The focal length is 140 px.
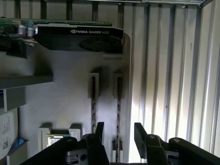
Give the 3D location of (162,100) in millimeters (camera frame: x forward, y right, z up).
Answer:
(215, 84, -26)

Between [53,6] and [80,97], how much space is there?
0.142m

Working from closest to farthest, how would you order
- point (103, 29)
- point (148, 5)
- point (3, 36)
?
point (103, 29) → point (3, 36) → point (148, 5)

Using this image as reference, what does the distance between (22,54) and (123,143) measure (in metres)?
0.206

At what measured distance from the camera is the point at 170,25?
20.4 centimetres

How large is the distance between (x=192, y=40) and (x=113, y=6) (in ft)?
0.434

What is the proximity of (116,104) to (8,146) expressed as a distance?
6.49 inches

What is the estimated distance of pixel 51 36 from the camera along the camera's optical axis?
0.425 ft

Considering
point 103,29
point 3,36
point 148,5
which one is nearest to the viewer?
point 103,29

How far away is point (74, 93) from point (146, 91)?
0.113m

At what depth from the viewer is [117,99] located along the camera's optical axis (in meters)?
0.209

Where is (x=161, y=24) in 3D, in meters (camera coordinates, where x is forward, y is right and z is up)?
(0.204, 0.077, 0.090)

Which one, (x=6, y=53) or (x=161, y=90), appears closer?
(x=6, y=53)

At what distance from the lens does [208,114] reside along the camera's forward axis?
219 millimetres

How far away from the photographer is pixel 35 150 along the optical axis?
217 mm

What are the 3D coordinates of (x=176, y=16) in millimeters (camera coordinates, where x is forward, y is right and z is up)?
(203, 100, 103)

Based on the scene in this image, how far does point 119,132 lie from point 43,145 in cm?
12.0

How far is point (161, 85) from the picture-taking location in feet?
0.699

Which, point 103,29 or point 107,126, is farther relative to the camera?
point 107,126

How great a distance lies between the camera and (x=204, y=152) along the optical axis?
0.091m

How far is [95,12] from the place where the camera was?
20.2cm

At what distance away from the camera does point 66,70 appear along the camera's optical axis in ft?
0.670

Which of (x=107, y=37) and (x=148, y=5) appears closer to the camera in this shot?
(x=107, y=37)
